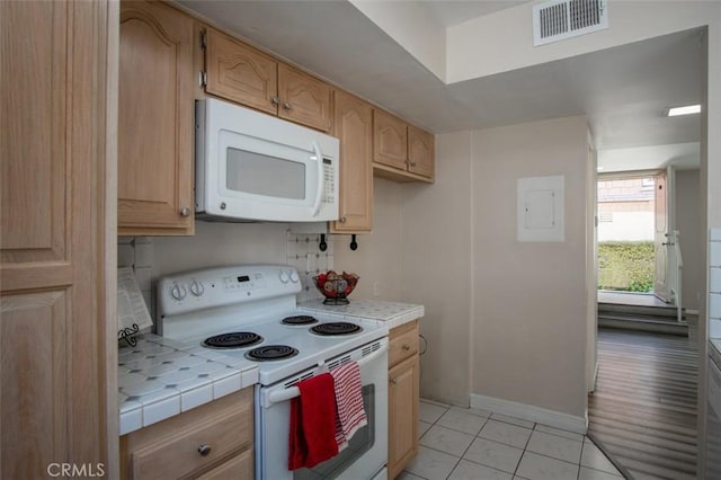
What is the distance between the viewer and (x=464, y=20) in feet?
6.73

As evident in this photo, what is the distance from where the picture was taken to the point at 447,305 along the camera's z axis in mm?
3129

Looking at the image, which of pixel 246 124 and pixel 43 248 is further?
pixel 246 124

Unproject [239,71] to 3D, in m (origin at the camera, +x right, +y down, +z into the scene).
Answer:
(-0.48, -0.67, 1.56)

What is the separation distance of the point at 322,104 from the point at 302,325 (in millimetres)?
1098

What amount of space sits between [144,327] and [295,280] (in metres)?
0.83

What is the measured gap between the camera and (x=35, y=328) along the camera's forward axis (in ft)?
2.41

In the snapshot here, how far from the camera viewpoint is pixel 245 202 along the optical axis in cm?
152

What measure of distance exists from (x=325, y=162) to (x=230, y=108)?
1.90ft

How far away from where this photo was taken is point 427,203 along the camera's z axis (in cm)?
321

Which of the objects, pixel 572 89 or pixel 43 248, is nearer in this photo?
pixel 43 248

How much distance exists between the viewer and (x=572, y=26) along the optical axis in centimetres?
177

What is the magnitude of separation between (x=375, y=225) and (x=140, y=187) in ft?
6.43

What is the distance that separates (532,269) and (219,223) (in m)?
2.15

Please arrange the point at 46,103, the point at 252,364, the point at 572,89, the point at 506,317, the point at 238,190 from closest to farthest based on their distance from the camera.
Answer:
1. the point at 46,103
2. the point at 252,364
3. the point at 238,190
4. the point at 572,89
5. the point at 506,317

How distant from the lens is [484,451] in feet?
7.88

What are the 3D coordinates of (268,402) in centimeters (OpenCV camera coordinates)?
(-29, 51, 123)

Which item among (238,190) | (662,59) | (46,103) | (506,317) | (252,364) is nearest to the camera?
(46,103)

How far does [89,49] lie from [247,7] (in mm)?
745

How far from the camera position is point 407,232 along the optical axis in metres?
3.31

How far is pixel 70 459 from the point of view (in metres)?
0.78

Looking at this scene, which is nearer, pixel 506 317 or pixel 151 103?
pixel 151 103

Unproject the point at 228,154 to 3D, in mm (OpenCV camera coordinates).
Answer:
(-494, -317, 1465)
